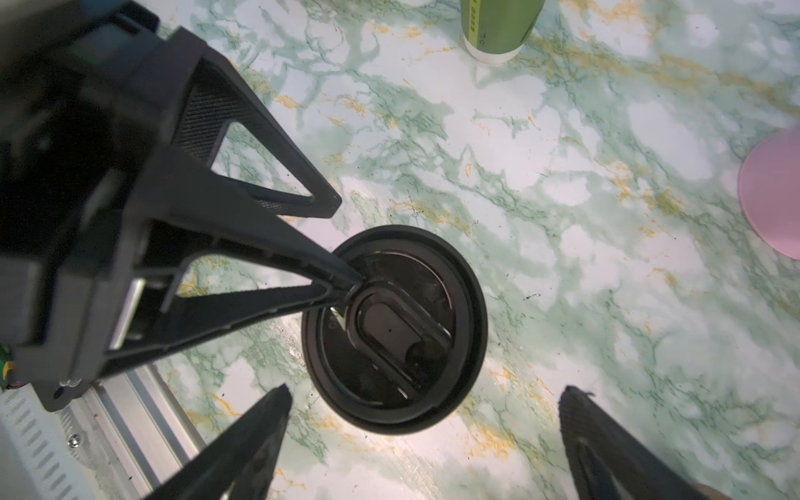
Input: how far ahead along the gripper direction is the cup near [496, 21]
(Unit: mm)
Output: 211 mm or so.
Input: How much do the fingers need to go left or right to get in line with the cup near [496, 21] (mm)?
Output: 61 mm to the right, approximately.
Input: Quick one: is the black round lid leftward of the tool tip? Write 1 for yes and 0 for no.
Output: 1
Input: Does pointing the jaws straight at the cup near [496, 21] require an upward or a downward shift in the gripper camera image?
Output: Shift up, then it points at the cup near [496, 21].
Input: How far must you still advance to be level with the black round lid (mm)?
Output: About 26 mm along the axis.
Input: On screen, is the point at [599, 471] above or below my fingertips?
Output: The point at [599, 471] appears below the fingertips in the camera image.
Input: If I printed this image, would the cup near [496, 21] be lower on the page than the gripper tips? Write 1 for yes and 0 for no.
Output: 0.
